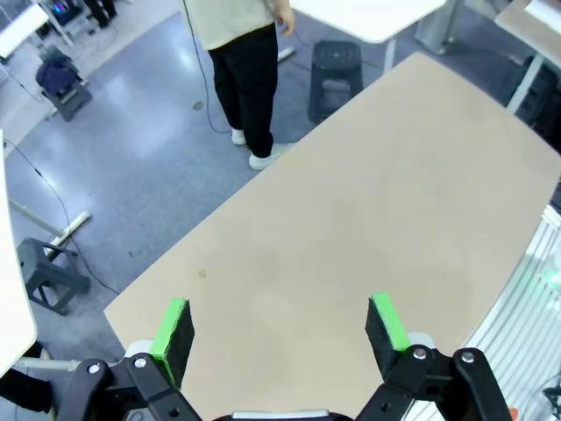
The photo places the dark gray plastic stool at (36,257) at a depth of 52.6in.
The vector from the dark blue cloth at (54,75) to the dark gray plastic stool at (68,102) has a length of 15.6in.
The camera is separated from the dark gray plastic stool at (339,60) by 61.5in.
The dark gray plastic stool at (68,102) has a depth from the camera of 94.0in.
